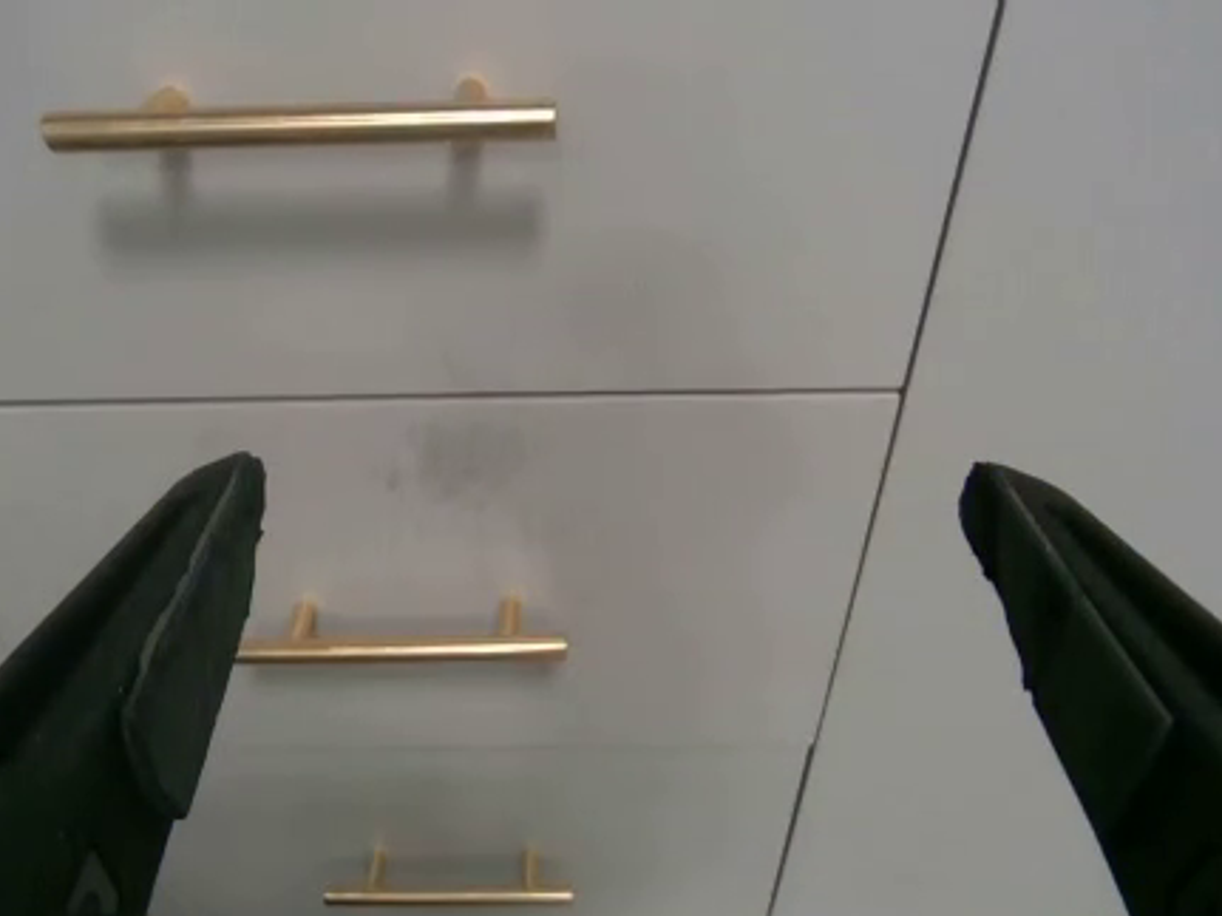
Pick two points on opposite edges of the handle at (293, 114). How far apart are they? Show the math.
Actual size ≈ 13.3 cm
Edges: (40, 121), (553, 107)
Size in pixels = √((553 − 40)² + (121 − 107)²) = 513 px
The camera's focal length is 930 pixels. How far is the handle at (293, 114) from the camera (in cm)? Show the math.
Depth = focal length × actual size ÷ size in pixels = 930 × 13.3 ÷ 513 = 24.1 cm
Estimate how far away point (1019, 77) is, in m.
0.25
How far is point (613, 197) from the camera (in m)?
0.28
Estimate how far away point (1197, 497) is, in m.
0.36
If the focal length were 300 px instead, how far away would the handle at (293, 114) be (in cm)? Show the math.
Depth = focal length × actual size ÷ size in pixels = 300 × 13.3 ÷ 513 = 7.8 cm
